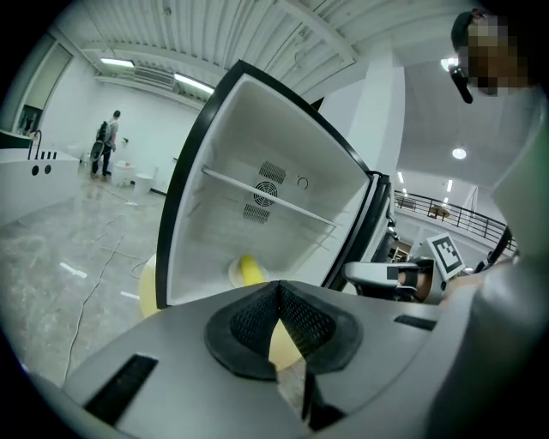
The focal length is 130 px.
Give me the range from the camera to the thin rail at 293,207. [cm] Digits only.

27.2

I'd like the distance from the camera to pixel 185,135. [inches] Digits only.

89.2

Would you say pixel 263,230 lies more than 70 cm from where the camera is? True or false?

false

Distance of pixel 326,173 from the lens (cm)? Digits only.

38.8

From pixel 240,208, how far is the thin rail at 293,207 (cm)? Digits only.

19.5

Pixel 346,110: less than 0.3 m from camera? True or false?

false

